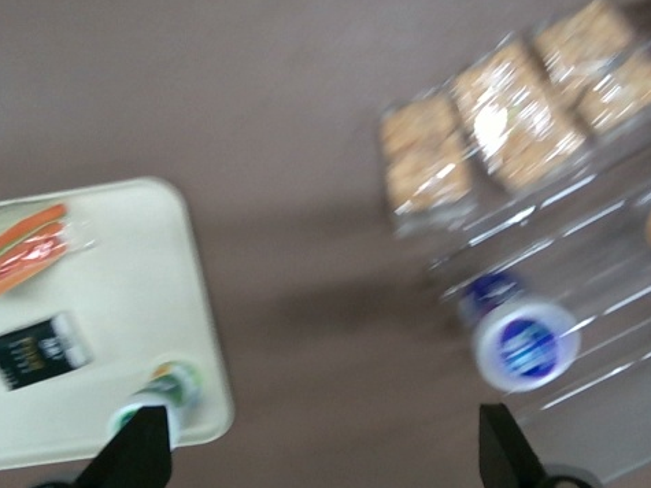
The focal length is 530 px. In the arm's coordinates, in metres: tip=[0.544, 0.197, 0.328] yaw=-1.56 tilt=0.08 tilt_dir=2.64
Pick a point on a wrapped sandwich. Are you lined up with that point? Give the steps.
Wrapped sandwich: at (3, 246)
Going straight down, the gripper lands at: (367, 215)
Error right in the picture ≈ -0.295 m
Error up in the picture ≈ -0.009 m
Picture right, in the arm's axes = (cos(yaw), sin(yaw)) = (cos(-1.56), sin(-1.56)) = (0.011, -1.000)
Picture up, in the arm's axes = (-sin(yaw), cos(yaw)) = (1.000, 0.011)
Move = error right * picture right + error up * picture up = -0.295 * (0.011, -1.000) + (-0.009) * (1.000, 0.011) = (-0.012, 0.295) m
Goal = tip + move = (0.544, 0.197) + (-0.012, 0.295) = (0.532, 0.492) m
Distance to move = sqrt((-0.012)^2 + 0.295^2) = 0.295 m
Lined up (within 0.02 m)? 0.295 >= 0.02, so no
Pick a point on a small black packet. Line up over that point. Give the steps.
Small black packet: at (36, 348)
Going straight down, the gripper lands at: (367, 215)
Error right in the picture ≈ -0.306 m
Error up in the picture ≈ -0.115 m
Picture right, in the arm's axes = (cos(yaw), sin(yaw)) = (cos(-1.56), sin(-1.56)) = (0.011, -1.000)
Picture up, in the arm's axes = (-sin(yaw), cos(yaw)) = (1.000, 0.011)
Move = error right * picture right + error up * picture up = -0.306 * (0.011, -1.000) + (-0.115) * (1.000, 0.011) = (-0.118, 0.305) m
Goal = tip + move = (0.544, 0.197) + (-0.118, 0.305) = (0.426, 0.502) m
Distance to move = sqrt((-0.118)^2 + 0.305^2) = 0.327 m
Lined up already (within 0.02 m)? 0.327 >= 0.02, so no
